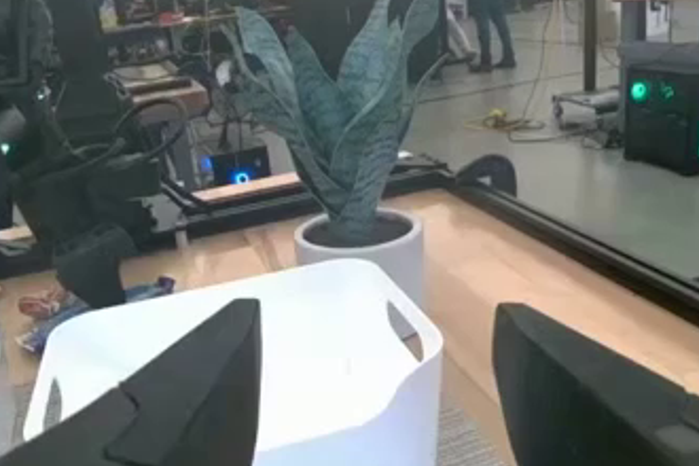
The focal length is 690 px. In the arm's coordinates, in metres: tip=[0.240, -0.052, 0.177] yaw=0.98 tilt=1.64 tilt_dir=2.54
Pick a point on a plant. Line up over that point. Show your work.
Plant: pixel (344, 102)
Going straight down, the gripper lands: below the image
Offset right in the image ~ 0.012 m
Offset up in the image ~ 0.392 m
Image right, in the arm's axes = (cos(yaw), sin(yaw)) = (cos(0.98), sin(0.98)) = (0.557, 0.830)
Image up, in the arm's axes = (-sin(yaw), cos(yaw)) = (-0.830, 0.557)
Move = offset right * image right + offset up * image up = 0.012 * (0.557, 0.830) + 0.392 * (-0.830, 0.557) = (-0.319, 0.228) m
Goal = tip + move = (0.240, -0.052) + (-0.319, 0.228) = (-0.079, 0.176) m
Distance to move = sqrt((-0.319)**2 + 0.228**2) = 0.392 m
Already lined up (within 0.02 m)? 0.392 >= 0.02, so no
